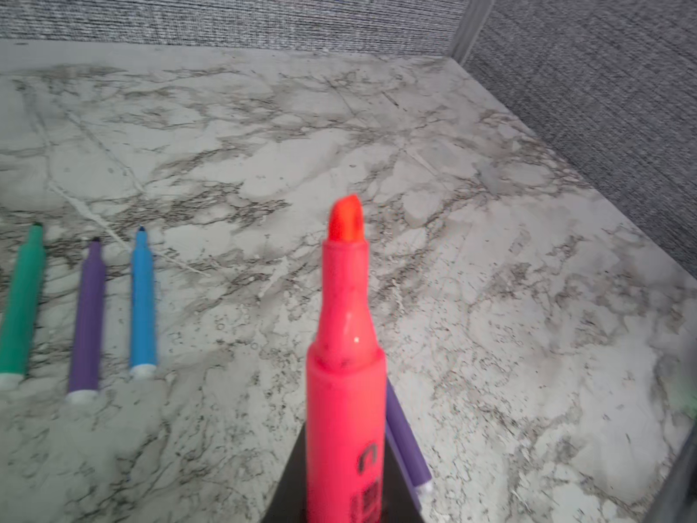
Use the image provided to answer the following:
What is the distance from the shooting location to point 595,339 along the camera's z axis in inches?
13.29

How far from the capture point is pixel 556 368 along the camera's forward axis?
299mm

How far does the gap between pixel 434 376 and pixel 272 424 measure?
14.0cm

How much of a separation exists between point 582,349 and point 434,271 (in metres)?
0.18

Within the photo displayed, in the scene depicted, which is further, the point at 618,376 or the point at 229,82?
the point at 229,82

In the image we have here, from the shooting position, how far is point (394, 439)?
0.21 meters

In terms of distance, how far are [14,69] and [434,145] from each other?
1.733 feet

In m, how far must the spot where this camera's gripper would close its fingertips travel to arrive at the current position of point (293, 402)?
0.13

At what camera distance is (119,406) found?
0.597 ft

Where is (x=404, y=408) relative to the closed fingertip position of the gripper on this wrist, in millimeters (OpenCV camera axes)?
(47, 58, 140)

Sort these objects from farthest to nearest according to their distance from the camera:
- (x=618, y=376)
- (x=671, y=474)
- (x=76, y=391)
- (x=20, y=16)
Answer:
(x=20, y=16) > (x=618, y=376) > (x=671, y=474) > (x=76, y=391)

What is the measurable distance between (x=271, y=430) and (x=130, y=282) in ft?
0.51

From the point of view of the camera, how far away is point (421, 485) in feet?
0.64

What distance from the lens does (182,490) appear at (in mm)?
169

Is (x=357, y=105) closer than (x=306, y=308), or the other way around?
(x=306, y=308)

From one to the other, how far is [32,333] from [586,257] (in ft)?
1.95

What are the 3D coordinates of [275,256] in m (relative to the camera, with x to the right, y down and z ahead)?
(-0.070, -0.004, 0.277)

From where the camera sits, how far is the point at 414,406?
23.7 cm

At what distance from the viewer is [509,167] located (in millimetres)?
498

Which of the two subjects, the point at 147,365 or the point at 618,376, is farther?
the point at 618,376

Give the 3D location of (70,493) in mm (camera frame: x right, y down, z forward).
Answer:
(-156, 121, 155)

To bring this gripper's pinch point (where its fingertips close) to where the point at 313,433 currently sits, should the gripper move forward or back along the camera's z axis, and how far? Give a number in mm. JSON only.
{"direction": "back", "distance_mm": 41}

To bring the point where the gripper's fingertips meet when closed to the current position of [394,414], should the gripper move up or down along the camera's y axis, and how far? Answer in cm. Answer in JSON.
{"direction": "down", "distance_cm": 5.5}

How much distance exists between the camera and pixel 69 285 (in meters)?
0.21

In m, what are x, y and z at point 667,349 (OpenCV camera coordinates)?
(0.385, 0.100, 0.365)

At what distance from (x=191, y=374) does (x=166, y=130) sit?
0.865 ft

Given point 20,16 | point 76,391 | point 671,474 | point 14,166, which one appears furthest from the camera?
point 20,16
